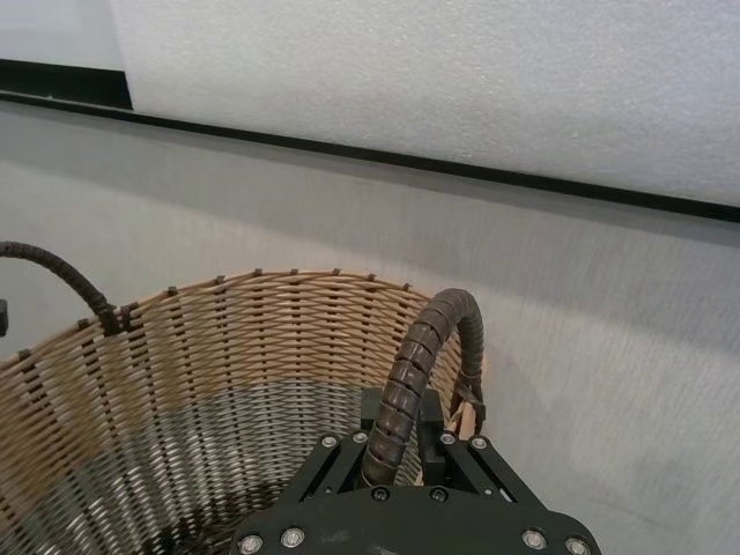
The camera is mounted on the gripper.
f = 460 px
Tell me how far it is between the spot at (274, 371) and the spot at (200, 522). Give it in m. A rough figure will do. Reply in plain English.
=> Somewhere around 0.17 m.
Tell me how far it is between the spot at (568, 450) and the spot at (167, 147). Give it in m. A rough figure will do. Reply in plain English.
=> Somewhere around 0.63 m.
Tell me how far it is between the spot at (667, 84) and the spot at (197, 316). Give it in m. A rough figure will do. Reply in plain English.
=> Somewhere around 0.41 m.
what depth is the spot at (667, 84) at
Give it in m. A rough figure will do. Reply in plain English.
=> It's about 0.31 m away.
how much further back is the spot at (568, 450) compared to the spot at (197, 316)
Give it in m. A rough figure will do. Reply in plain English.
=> About 0.10 m.
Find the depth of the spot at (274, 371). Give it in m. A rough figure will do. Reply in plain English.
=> Approximately 0.46 m.
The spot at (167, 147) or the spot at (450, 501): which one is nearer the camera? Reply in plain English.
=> The closer one is the spot at (450, 501).
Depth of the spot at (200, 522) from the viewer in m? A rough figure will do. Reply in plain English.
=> 0.45 m.
